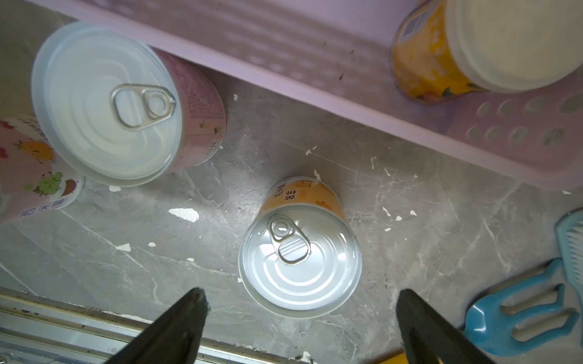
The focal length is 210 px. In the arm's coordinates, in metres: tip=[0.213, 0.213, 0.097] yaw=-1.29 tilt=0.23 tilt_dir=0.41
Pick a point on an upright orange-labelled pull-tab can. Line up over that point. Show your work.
Upright orange-labelled pull-tab can: at (299, 267)
Where the gripper would land: (300, 256)
Offset right in the image ≈ -0.001 m
Offset up in the image ≈ -0.008 m
Image right, in the arm's axes = (cos(yaw), sin(yaw)) = (cos(-1.29), sin(-1.29)) = (0.277, -0.961)
Image up, in the arm's axes = (-sin(yaw), cos(yaw)) = (0.961, 0.277)
Move = offset right * image right + offset up * image up = -0.001 * (0.277, -0.961) + (-0.008) * (0.961, 0.277) = (-0.008, -0.001) m
Target = tip + move = (0.213, 0.213) + (-0.008, -0.001) = (0.205, 0.212) m
Length of the move = sqrt((-0.008)^2 + (-0.001)^2) = 0.008 m
Lined up before moving (within 0.02 m)? 0.008 < 0.02, so yes
